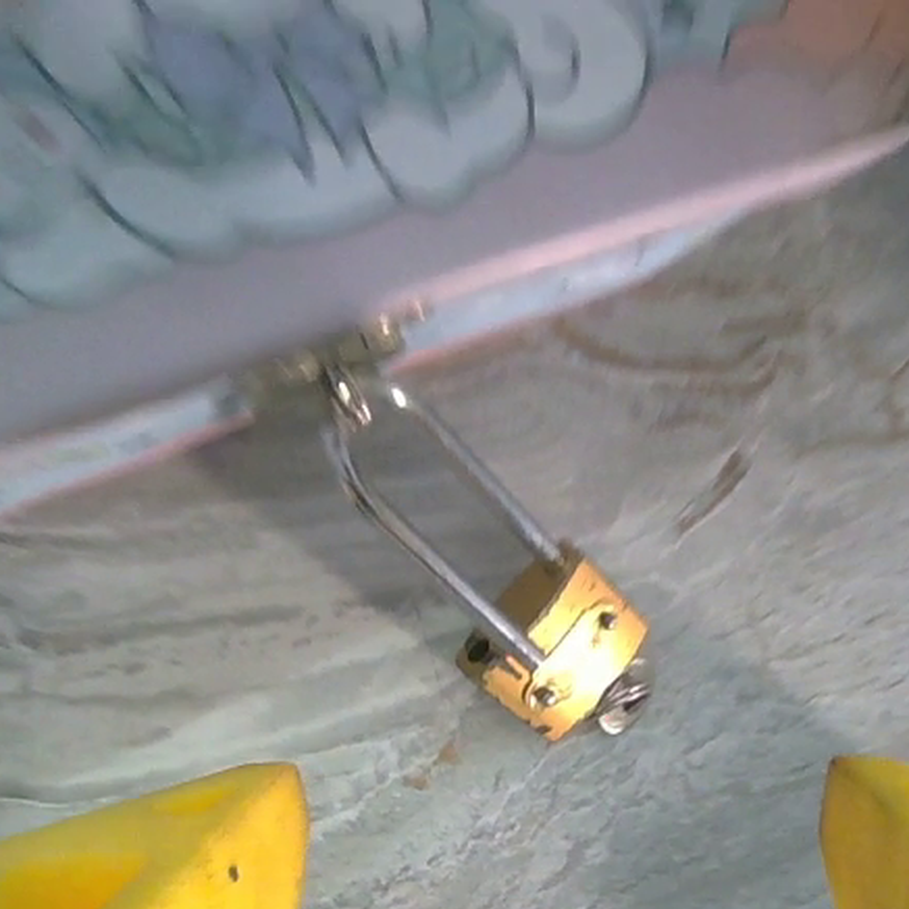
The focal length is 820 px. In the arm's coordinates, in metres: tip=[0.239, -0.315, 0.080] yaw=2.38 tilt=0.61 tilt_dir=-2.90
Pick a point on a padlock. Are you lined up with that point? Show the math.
Padlock: at (556, 641)
Spot straight below the gripper: (437, 705)
Error right in the picture: about 0.017 m
Error up in the picture: about 0.013 m
Picture right, in the arm's axes = (cos(yaw), sin(yaw)) = (cos(2.38), sin(2.38)) = (-0.724, 0.690)
Picture up, in the arm's axes = (-sin(yaw), cos(yaw)) = (-0.690, -0.724)
Move = error right * picture right + error up * picture up = 0.017 * (-0.724, 0.690) + 0.013 * (-0.690, -0.724) = (-0.021, 0.002) m
New position = tip + move = (0.239, -0.315) + (-0.021, 0.002) = (0.218, -0.313) m
Distance to move = sqrt((-0.021)^2 + 0.002^2) = 0.021 m
Lined up (within 0.02 m)? 0.021 >= 0.02, so no
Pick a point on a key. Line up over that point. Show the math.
Key: at (620, 704)
Spot straight below the gripper: (437, 705)
Error right in the picture: about 0.036 m
Error up in the picture: about -0.002 m
Picture right, in the arm's axes = (cos(yaw), sin(yaw)) = (cos(2.38), sin(2.38)) = (-0.724, 0.690)
Picture up, in the arm's axes = (-sin(yaw), cos(yaw)) = (-0.690, -0.724)
Move = error right * picture right + error up * picture up = 0.036 * (-0.724, 0.690) + (-0.002) * (-0.690, -0.724) = (-0.025, 0.026) m
New position = tip + move = (0.239, -0.315) + (-0.025, 0.026) = (0.214, -0.289) m
Distance to move = sqrt((-0.025)^2 + 0.026^2) = 0.036 m
Lined up to begin with (within 0.02 m)? 0.036 >= 0.02, so no
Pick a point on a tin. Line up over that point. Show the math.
Tin: at (290, 188)
Spot straight below the gripper: (437, 705)
Error right in the picture: about -0.032 m
Error up in the picture: about 0.064 m
Picture right, in the arm's axes = (cos(yaw), sin(yaw)) = (cos(2.38), sin(2.38)) = (-0.724, 0.690)
Picture up, in the arm's axes = (-sin(yaw), cos(yaw)) = (-0.690, -0.724)
Move = error right * picture right + error up * picture up = -0.032 * (-0.724, 0.690) + 0.064 * (-0.690, -0.724) = (-0.021, -0.068) m
New position = tip + move = (0.239, -0.315) + (-0.021, -0.068) = (0.218, -0.383) m
Distance to move = sqrt((-0.021)^2 + (-0.068)^2) = 0.071 m
Lined up to begin with (within 0.02 m)? 0.071 >= 0.02, so no
